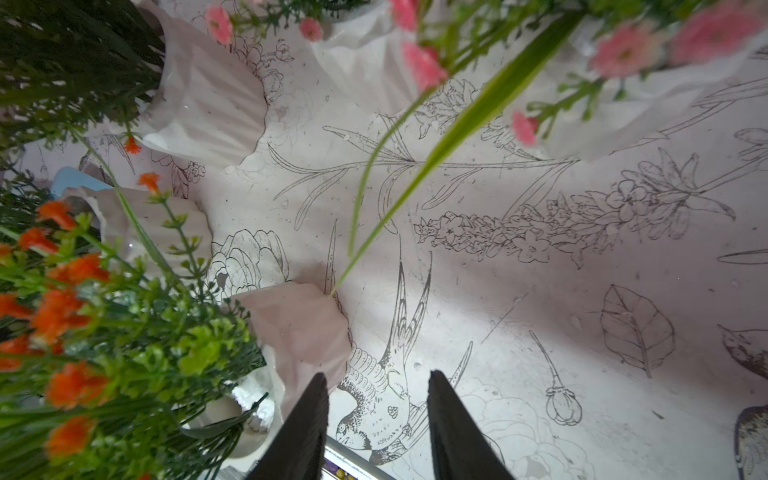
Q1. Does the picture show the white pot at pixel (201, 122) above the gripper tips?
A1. yes

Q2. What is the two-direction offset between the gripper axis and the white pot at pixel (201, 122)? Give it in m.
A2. 0.130 metres to the left; 0.069 metres up

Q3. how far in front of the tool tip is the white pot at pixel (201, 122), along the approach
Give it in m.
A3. approximately 0.147 metres

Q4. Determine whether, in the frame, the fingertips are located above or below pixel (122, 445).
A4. above

